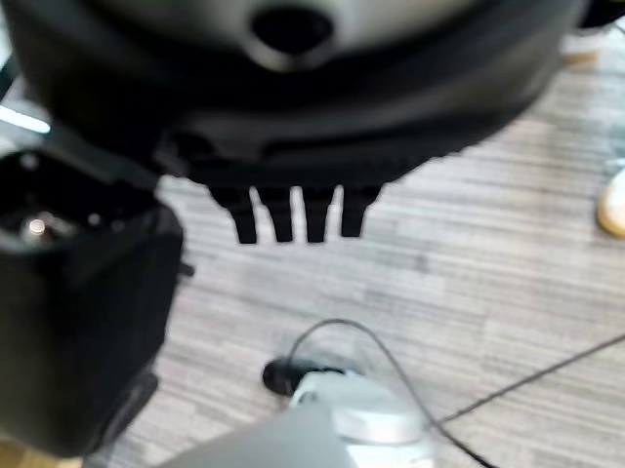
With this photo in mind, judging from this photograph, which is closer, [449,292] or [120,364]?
[120,364]

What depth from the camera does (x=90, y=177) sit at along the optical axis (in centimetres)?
8.1

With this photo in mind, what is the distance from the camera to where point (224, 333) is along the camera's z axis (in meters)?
0.602

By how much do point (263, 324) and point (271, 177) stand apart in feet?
1.817

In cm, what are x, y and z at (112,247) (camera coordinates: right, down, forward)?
(-5.1, 0.1, 7.6)

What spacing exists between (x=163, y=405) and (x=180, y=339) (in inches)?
4.93

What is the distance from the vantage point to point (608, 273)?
0.484 metres

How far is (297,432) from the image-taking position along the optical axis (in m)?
0.167

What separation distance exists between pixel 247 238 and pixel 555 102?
2.439 feet

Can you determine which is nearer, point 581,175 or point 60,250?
point 60,250

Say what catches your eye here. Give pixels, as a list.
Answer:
- carpet [509, 245]

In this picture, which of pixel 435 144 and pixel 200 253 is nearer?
pixel 435 144

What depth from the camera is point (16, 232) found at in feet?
0.224

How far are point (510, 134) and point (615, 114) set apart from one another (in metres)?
0.195

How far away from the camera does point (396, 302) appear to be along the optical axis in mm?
545

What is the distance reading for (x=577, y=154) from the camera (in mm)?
549

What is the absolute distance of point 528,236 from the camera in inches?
20.78

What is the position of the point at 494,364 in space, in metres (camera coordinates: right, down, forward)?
(0.304, 0.199, 0.484)
